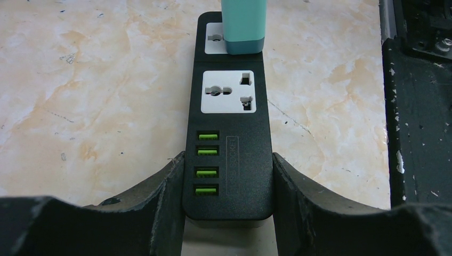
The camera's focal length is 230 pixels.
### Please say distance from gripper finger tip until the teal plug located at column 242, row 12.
0.089 meters

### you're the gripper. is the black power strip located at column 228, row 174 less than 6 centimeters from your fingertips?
yes

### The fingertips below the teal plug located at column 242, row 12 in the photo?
yes

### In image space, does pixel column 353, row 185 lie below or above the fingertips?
below

